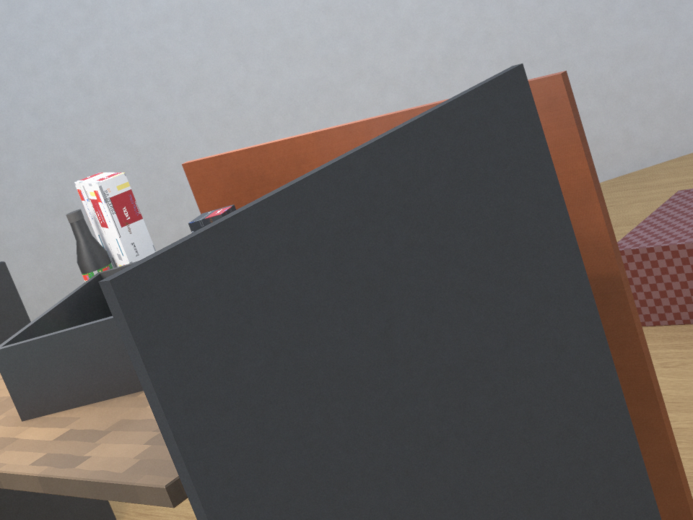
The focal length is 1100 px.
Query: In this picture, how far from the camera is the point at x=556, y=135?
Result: approx. 196 centimetres
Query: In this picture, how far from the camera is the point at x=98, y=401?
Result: approx. 166 centimetres
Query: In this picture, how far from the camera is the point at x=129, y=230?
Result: approx. 201 centimetres
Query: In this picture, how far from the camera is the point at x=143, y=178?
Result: approx. 534 centimetres
